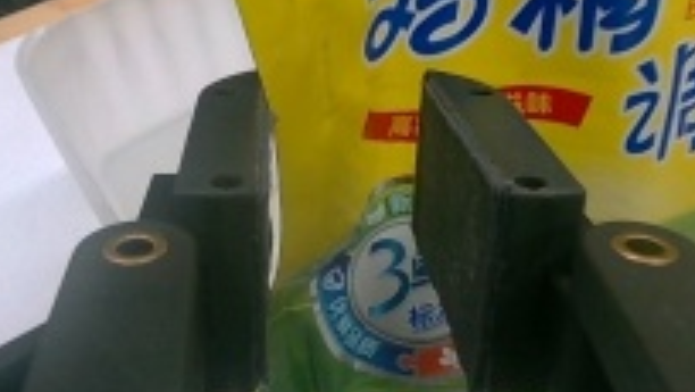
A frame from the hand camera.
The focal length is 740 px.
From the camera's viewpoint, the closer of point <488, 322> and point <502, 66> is point <488, 322>.
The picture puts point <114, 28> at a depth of 0.246 m.
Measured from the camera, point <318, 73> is 0.099 m away.
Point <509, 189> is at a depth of 0.079 m.
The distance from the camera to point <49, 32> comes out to 0.230 m.
